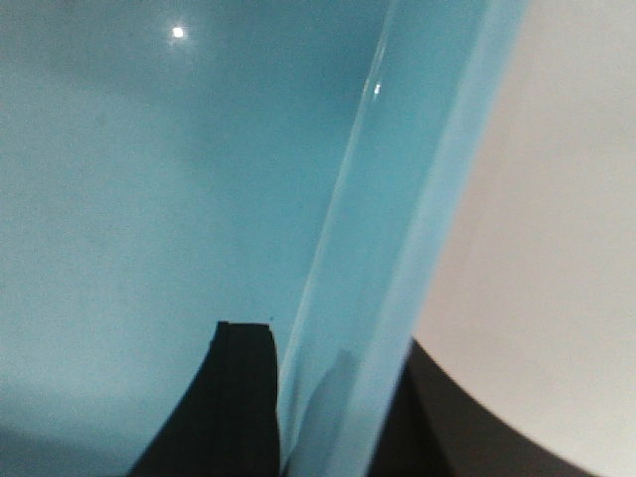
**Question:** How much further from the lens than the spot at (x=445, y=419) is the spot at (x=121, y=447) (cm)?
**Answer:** 11.7

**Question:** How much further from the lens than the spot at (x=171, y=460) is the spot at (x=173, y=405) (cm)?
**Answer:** 12.0

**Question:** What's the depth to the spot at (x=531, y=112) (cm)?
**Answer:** 15.4

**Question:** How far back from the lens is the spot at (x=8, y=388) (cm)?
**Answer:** 17.5

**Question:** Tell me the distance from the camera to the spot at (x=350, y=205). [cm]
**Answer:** 16.0

